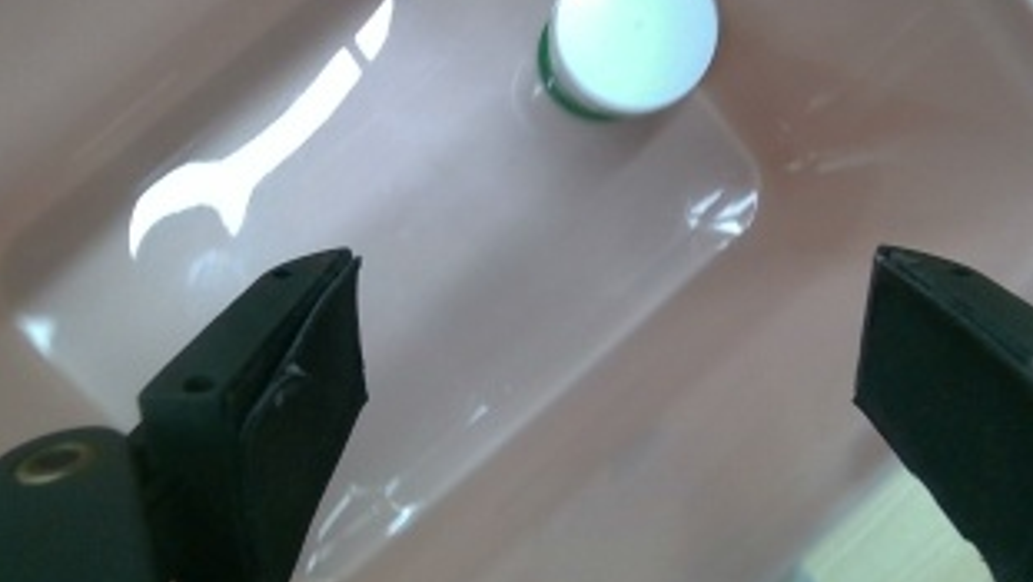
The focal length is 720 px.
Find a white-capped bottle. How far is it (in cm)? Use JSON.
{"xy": [632, 28], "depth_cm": 17.5}
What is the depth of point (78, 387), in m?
0.21
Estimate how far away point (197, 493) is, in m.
0.07
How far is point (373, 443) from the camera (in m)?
0.23
